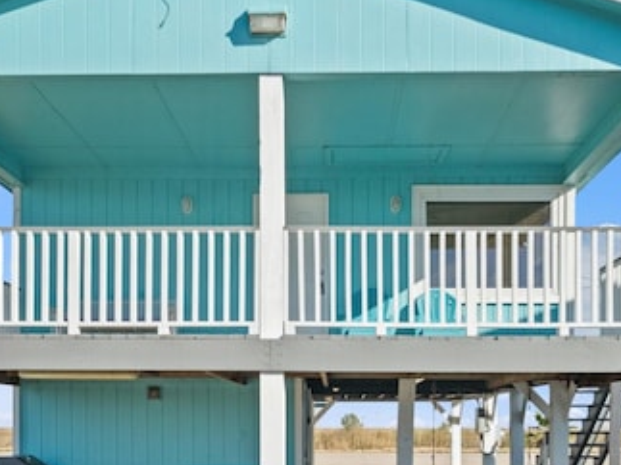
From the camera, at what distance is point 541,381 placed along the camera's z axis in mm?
11939

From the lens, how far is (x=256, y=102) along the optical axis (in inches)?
388

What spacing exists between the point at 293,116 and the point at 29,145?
136 inches

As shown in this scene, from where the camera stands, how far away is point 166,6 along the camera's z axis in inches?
346

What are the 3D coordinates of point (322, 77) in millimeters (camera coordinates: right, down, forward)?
(110, -1462, 8759)

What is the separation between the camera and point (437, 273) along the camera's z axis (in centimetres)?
1220

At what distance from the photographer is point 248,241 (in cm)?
1234

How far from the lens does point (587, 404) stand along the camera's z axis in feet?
42.2

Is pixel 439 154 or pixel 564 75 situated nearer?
pixel 564 75

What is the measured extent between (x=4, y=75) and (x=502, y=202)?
22.1 ft

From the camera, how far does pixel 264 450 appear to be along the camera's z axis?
8204 millimetres

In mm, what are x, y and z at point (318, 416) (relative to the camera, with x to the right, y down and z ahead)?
(118, 2820, 13994)

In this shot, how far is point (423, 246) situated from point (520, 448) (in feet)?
11.8

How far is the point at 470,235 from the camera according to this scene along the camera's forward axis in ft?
28.0

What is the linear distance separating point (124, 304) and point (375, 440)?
81.6ft

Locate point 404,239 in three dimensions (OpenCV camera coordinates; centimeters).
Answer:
(127, 9, 1233)

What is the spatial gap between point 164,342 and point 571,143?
19.3ft

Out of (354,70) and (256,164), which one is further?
(256,164)

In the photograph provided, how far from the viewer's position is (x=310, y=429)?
13731mm

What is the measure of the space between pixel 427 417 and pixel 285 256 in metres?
10.2

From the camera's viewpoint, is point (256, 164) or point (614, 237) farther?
point (256, 164)
